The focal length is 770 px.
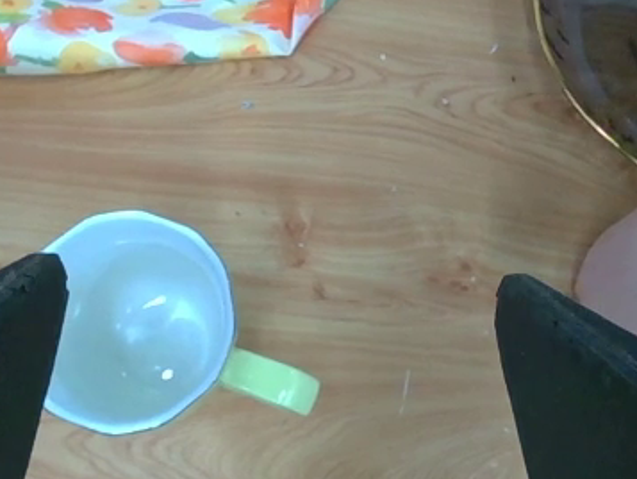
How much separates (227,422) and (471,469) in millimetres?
123

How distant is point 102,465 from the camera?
0.383 meters

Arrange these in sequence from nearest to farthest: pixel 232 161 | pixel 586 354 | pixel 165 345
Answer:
pixel 586 354, pixel 165 345, pixel 232 161

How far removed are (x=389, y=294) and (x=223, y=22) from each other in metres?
0.176

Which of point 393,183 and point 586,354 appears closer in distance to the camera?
point 586,354

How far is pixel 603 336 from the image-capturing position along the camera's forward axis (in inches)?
4.27

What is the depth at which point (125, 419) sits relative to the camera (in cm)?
28.1

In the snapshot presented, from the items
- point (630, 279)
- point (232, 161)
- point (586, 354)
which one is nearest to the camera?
point (586, 354)

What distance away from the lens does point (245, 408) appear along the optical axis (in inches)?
15.43

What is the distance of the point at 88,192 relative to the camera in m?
0.412

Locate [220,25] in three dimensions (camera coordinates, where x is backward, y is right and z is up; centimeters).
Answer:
(-42.5, -5.5, 12.0)

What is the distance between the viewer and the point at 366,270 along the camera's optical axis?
1.349 ft

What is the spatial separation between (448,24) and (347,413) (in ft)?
0.743

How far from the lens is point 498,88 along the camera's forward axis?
1.437ft

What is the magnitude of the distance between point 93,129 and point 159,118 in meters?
0.037

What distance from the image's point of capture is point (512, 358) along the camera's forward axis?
14.2 centimetres

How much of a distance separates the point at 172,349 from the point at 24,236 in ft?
0.333

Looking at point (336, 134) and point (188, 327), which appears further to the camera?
point (336, 134)

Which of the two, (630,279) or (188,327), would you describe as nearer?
(630,279)

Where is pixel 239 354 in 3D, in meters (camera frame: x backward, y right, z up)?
(-0.300, -0.031, -0.044)

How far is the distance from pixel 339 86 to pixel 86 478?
0.803 feet

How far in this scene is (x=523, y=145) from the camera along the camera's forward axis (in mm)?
431

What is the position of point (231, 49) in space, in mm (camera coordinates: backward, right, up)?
(-421, -49, 106)
